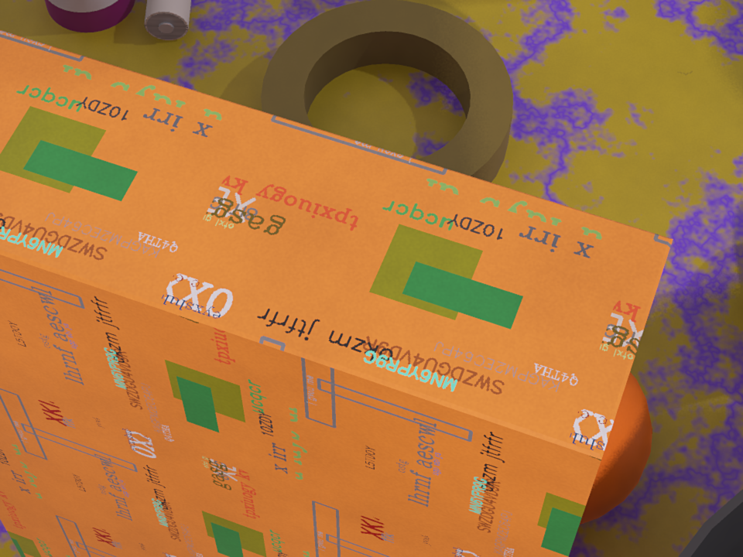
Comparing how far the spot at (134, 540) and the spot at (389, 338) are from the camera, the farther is the spot at (134, 540).
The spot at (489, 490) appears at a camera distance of 344 millimeters.
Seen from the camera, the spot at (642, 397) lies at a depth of 564 millimeters.
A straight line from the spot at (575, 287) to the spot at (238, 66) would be 410 millimeters long.
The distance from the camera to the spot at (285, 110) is 668 millimeters.
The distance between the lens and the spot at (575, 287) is 330 millimeters.
